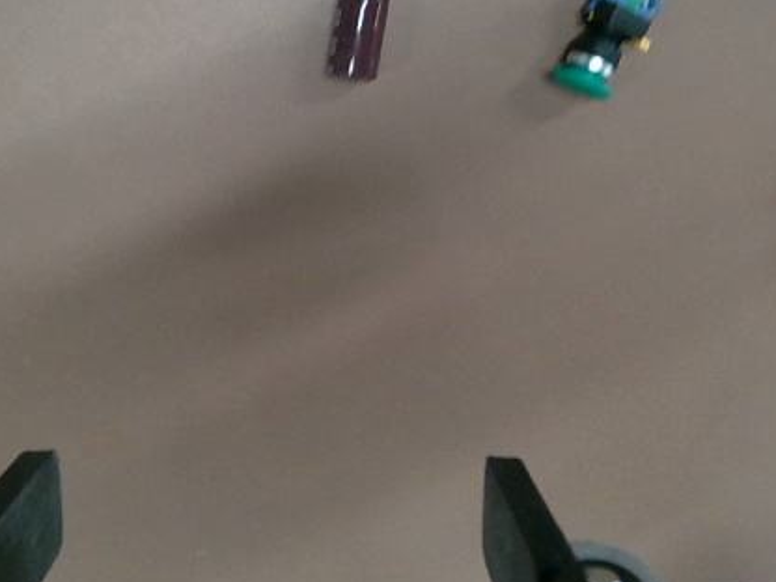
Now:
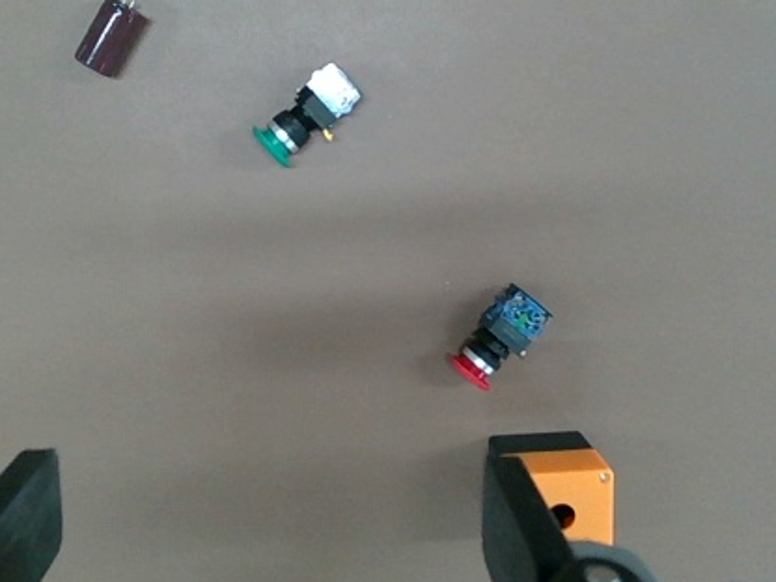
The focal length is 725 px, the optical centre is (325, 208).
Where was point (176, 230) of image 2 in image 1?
[492, 216]
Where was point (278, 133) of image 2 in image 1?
[591, 63]
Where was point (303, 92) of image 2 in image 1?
[598, 6]
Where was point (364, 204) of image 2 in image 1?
[686, 104]
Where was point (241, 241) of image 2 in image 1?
[566, 199]
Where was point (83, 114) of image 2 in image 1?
[348, 133]
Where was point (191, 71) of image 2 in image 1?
[452, 36]
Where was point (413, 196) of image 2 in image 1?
[736, 75]
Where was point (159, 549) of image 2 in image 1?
[577, 541]
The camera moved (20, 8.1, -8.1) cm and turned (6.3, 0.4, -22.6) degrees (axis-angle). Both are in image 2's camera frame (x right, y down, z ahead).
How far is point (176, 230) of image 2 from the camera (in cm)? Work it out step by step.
Same point in image 1: (492, 216)
Lens distortion: small
Corrected for the turn = (492, 216) rotated by (-6.3, -0.4, 22.6) degrees = (457, 358)
Shift in x = 457 - 176 = 281 px
Pixels from centre = 457 - 325 = 132 px
Depth = (focal length * move right - pixels from centre * move ahead) / shift = (725 * 20 - 132 * (-8.1)) / 281 = (14500 - (-1069.2)) / 281 = 15569.2 / 281 = 55.4 cm
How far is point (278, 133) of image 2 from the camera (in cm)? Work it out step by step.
Same point in image 1: (591, 63)
Lens distortion: small
Corrected for the turn = (591, 63) rotated by (-6.3, -0.4, 22.6) degrees = (603, 253)
Shift in x = 603 - 278 = 325 px
Pixels from centre = 603 - 325 = 278 px
Depth = (focal length * move right - pixels from centre * move ahead) / shift = (725 * 20 - 278 * (-8.1)) / 325 = (14500 - (-2251.8)) / 325 = 16751.8 / 325 = 51.5 cm
